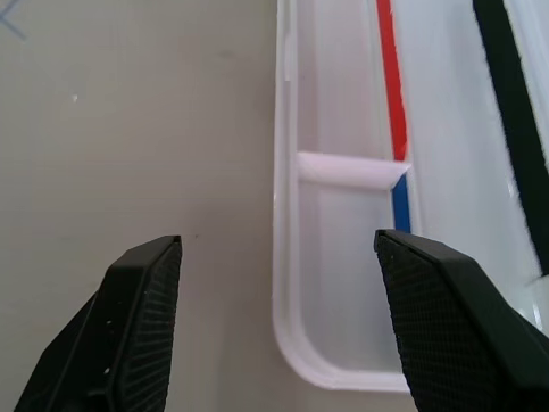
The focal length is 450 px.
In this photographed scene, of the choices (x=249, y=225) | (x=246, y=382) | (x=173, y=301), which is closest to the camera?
(x=173, y=301)

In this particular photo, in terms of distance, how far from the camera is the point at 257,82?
0.541ft

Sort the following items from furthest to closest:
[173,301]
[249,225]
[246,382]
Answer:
[249,225]
[246,382]
[173,301]

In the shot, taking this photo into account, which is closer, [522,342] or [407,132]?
[522,342]

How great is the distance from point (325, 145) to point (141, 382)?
0.110 m

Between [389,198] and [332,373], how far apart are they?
6.3cm

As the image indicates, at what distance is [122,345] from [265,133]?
0.107 m

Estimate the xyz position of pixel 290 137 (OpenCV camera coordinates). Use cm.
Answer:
(0.5, -2.1, 14.0)

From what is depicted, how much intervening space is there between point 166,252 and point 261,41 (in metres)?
0.114

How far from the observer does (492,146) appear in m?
0.168

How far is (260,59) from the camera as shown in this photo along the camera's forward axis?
169 mm

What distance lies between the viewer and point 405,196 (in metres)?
0.150

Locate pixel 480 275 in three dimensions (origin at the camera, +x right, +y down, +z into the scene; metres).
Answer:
(0.033, 0.011, 0.073)

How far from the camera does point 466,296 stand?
0.226 feet

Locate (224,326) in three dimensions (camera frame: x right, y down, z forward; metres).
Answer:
(-0.014, 0.033, 0.121)

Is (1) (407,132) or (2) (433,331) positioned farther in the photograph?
(1) (407,132)

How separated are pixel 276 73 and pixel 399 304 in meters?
0.103

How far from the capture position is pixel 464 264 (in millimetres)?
76

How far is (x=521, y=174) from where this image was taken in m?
0.162

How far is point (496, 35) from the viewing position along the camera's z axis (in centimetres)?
18.0

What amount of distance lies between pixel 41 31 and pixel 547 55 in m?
0.185

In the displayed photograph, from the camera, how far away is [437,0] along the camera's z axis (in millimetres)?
192
